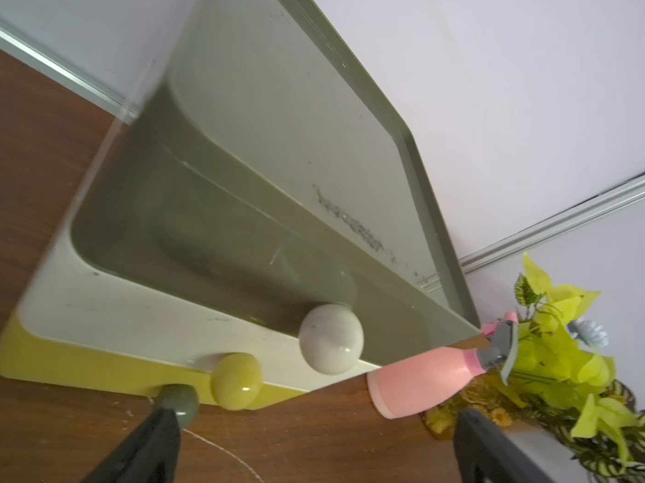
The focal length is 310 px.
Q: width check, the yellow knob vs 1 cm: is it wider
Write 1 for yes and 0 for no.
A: 1
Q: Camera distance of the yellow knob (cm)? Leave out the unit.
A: 16.5
